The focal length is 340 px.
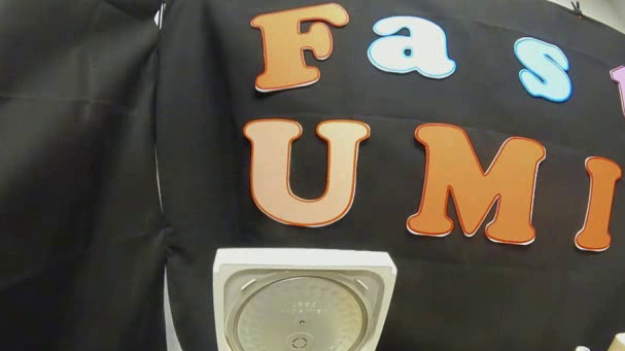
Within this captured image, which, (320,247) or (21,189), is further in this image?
(320,247)

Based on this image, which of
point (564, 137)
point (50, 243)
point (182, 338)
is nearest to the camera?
point (50, 243)

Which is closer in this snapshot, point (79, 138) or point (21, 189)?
point (21, 189)

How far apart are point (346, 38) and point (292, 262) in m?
0.734

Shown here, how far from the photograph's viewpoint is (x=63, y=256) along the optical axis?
0.534 metres

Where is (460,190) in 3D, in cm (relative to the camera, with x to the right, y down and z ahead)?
(36.2, 2.9, 75.2)

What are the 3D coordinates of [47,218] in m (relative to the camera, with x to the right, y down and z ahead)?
(-0.531, 0.066, 0.504)

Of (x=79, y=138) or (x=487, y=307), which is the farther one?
(x=487, y=307)

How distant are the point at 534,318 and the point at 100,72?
1.355 metres

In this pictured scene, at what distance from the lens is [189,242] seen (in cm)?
94.6

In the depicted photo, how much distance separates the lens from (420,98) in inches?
31.09

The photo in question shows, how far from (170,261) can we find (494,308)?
97.6 centimetres

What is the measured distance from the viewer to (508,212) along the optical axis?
718 mm

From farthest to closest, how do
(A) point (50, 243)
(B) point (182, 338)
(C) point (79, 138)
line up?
1. (B) point (182, 338)
2. (C) point (79, 138)
3. (A) point (50, 243)

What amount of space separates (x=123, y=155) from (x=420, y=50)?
84.3 centimetres

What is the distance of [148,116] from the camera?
91.1cm

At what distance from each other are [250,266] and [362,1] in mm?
875

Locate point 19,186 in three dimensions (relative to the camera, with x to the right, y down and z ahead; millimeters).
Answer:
(-533, -15, 430)

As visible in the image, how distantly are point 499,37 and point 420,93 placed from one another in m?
0.335

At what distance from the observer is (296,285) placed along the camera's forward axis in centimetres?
39.3

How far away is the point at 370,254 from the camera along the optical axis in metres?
0.409

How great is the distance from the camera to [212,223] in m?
0.945

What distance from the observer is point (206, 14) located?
95.5 centimetres
